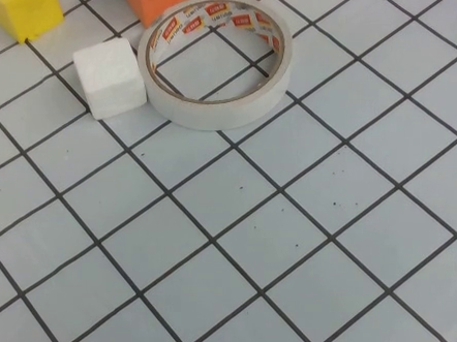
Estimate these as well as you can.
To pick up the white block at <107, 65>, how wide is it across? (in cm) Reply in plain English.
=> 3.3cm
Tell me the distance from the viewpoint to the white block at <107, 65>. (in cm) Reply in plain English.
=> Its depth is about 36.3cm.
